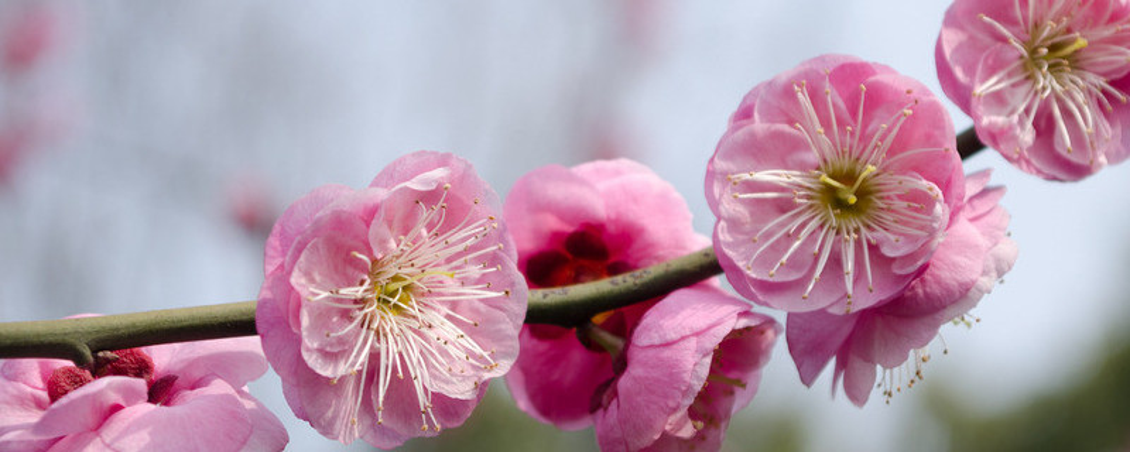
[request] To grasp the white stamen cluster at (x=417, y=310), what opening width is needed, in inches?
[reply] 0.8 inches
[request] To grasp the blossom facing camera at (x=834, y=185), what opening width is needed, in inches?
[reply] 0.9 inches
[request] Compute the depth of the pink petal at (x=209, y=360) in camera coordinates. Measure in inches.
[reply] 5.1 inches
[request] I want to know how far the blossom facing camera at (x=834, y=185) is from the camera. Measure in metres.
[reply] 0.134 metres
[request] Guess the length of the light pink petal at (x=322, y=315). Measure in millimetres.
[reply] 13 millimetres
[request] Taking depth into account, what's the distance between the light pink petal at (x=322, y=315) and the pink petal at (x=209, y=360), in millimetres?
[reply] 14 millimetres
